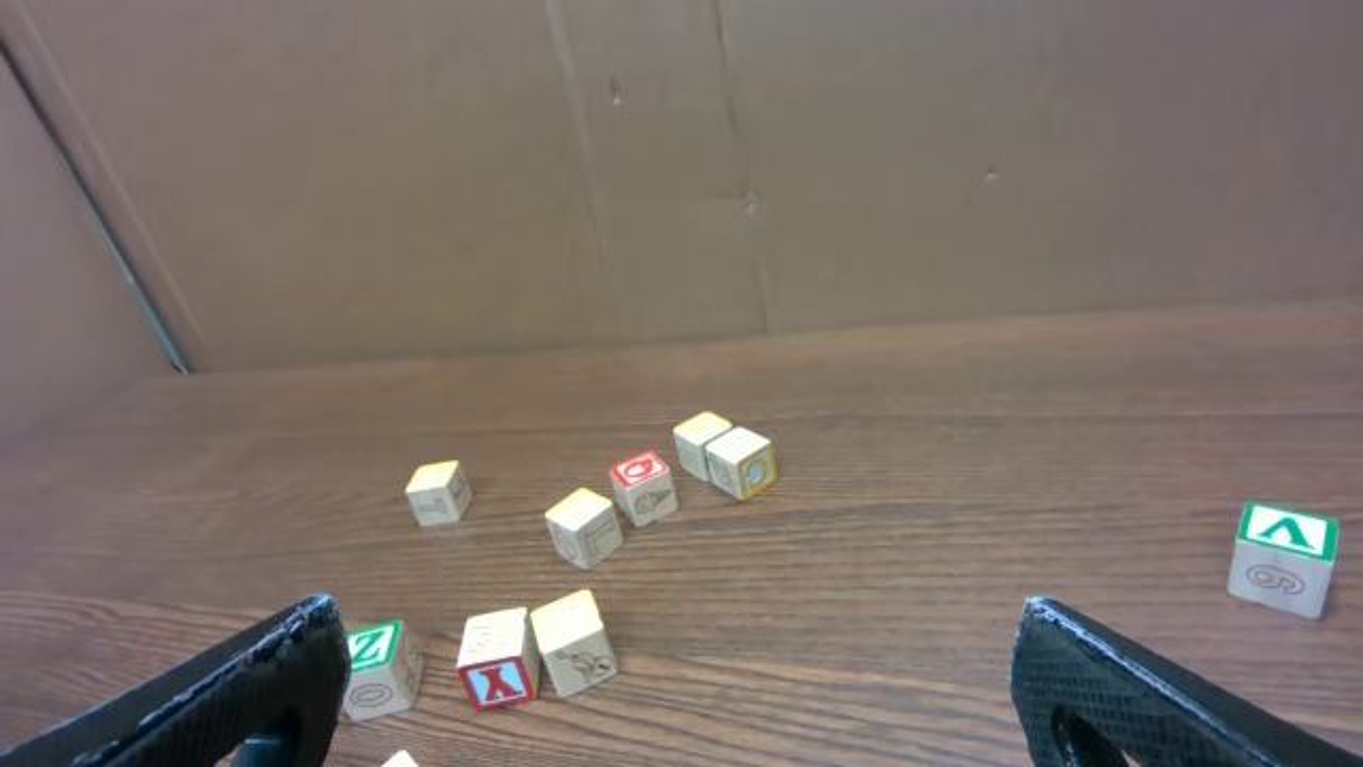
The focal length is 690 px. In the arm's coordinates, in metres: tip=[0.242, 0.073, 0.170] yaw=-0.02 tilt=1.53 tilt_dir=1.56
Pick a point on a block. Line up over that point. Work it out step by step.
Block: at (1285, 540)
Where the gripper would land: below the image
Gap right in the image ≈ 0.218 m
Gap up in the image ≈ 0.148 m
Image right, in the arm's axes = (cos(yaw), sin(yaw)) = (cos(-0.02), sin(-0.02)) = (1.000, -0.020)
Image up, in the arm's axes = (-sin(yaw), cos(yaw)) = (0.020, 1.000)
Move = gap right × image right + gap up × image up = 0.218 × (1.000, -0.020) + 0.148 × (0.020, 1.000) = (0.221, 0.144) m
Goal = tip + move = (0.242, 0.073) + (0.221, 0.144) = (0.463, 0.217) m
Distance to move = √(0.221² + 0.144²) = 0.264 m
Lined up before the move (within 0.02 m)? 0.264 ≥ 0.02, so no
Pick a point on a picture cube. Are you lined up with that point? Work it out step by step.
Picture cube: at (584, 525)
Where the gripper would land: below the image
Gap right in the image ≈ -0.085 m
Gap up in the image ≈ 0.239 m
Image right, in the arm's axes = (cos(yaw), sin(yaw)) = (cos(-0.02), sin(-0.02)) = (1.000, -0.020)
Image up, in the arm's axes = (-sin(yaw), cos(yaw)) = (0.020, 1.000)
Move = gap right × image right + gap up × image up = -0.085 × (1.000, -0.020) + 0.239 × (0.020, 1.000) = (-0.080, 0.241) m
Goal = tip + move = (0.242, 0.073) + (-0.080, 0.241) = (0.162, 0.314) m
Distance to move = √((-0.080)² + 0.241²) = 0.254 m
Lined up (within 0.02 m)? 0.254 ≥ 0.02, so no
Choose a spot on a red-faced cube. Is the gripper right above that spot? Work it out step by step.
Red-faced cube: at (642, 476)
Where the gripper would land: below the image
Gap right in the image ≈ -0.054 m
Gap up in the image ≈ 0.277 m
Image right, in the arm's axes = (cos(yaw), sin(yaw)) = (cos(-0.02), sin(-0.02)) = (1.000, -0.020)
Image up, in the arm's axes = (-sin(yaw), cos(yaw)) = (0.020, 1.000)
Move = gap right × image right + gap up × image up = -0.054 × (1.000, -0.020) + 0.277 × (0.020, 1.000) = (-0.048, 0.278) m
Goal = tip + move = (0.242, 0.073) + (-0.048, 0.278) = (0.194, 0.351) m
Distance to move = √((-0.048)² + 0.278²) = 0.282 m
Lined up (within 0.02 m)? 0.282 ≥ 0.02, so no
